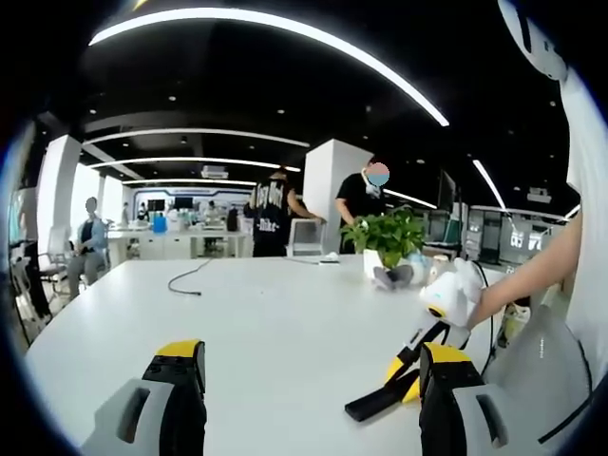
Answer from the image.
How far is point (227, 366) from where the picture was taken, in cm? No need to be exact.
26 centimeters.
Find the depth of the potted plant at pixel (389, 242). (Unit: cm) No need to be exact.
78 centimeters.
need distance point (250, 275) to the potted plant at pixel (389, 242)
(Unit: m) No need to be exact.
0.59 meters.
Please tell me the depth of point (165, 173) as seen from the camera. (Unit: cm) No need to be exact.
409 centimeters.
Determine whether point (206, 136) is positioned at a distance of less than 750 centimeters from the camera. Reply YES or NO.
YES.
